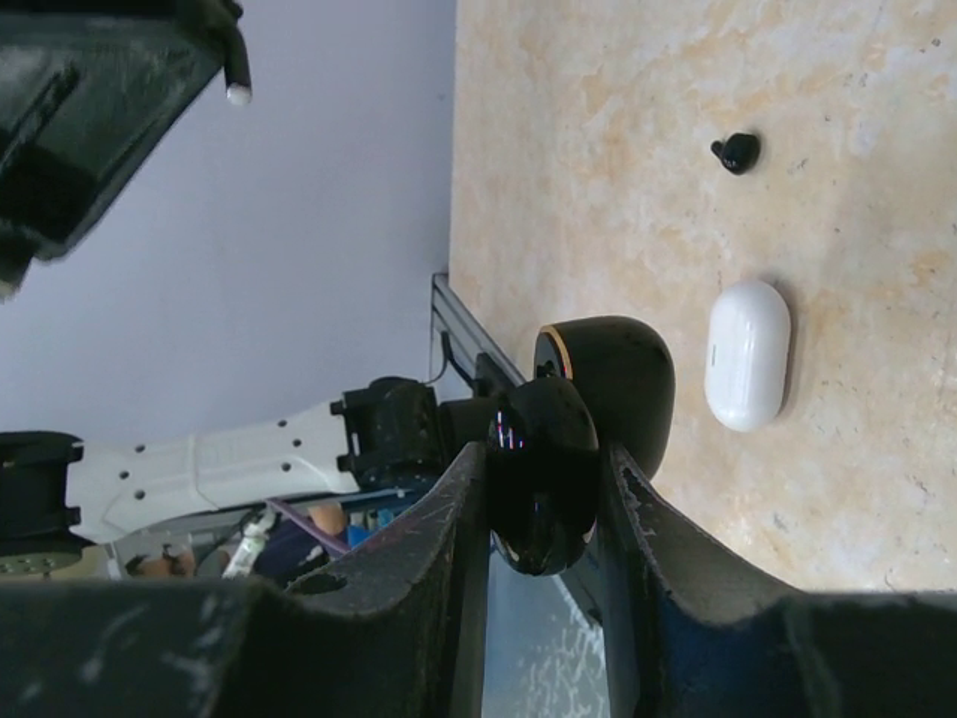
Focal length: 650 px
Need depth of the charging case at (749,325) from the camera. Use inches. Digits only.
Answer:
10.7
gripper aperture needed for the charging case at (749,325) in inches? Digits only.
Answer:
1.4
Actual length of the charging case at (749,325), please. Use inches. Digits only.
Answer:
2.5
